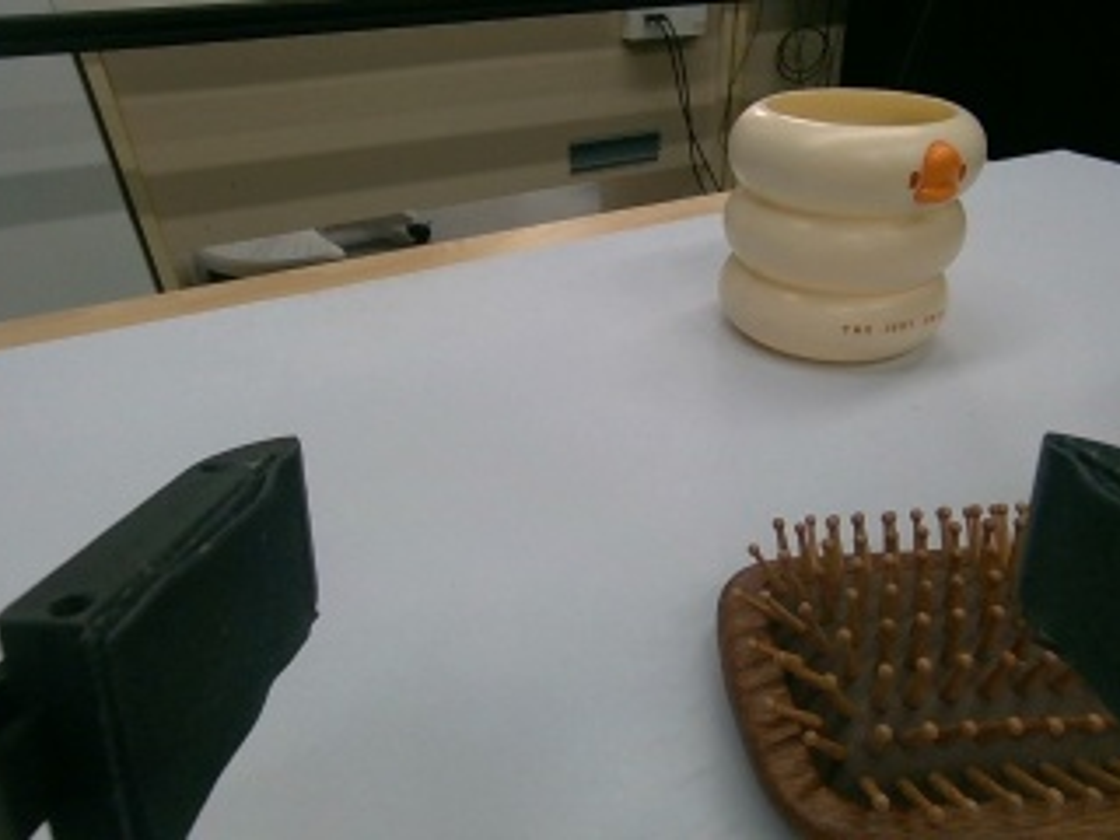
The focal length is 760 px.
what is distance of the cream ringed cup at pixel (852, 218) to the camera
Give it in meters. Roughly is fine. About 0.30 m.
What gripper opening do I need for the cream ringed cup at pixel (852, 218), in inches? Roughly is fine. About 4 in.
